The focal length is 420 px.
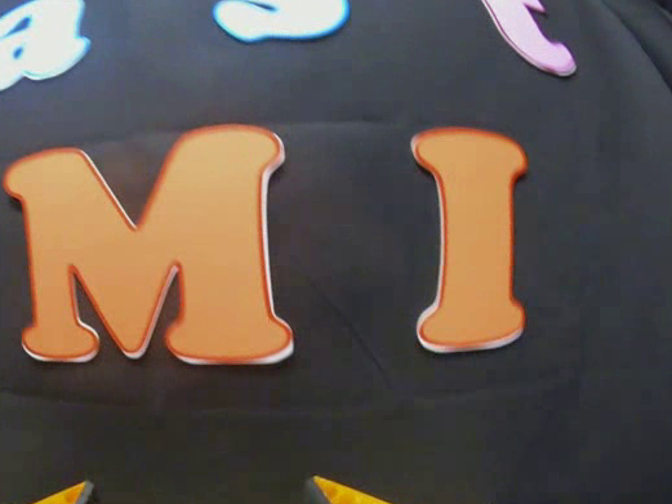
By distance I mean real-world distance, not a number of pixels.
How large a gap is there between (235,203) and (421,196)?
20.8 cm

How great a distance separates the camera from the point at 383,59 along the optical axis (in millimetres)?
486

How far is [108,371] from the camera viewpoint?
1.479 feet

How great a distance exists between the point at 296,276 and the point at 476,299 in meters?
0.216

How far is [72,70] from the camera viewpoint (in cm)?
46.9

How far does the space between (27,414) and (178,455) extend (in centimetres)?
24.4

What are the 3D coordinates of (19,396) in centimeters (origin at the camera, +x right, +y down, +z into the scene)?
(-43.7, 22.3, 44.3)

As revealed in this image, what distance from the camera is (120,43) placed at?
47.3 cm

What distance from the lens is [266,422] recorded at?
1.540ft

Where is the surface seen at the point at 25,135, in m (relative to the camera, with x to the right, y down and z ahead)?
(-0.401, -0.213, 0.460)

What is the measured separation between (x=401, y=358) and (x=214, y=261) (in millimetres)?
248

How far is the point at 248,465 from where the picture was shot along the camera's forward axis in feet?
1.545

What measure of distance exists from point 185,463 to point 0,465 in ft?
1.139

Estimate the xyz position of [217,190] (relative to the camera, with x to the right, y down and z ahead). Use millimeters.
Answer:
(-125, -80, 454)

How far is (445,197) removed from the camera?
0.480 m

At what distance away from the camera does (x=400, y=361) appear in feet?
1.578

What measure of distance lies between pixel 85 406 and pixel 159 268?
0.242 meters

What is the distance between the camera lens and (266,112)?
47.3 centimetres
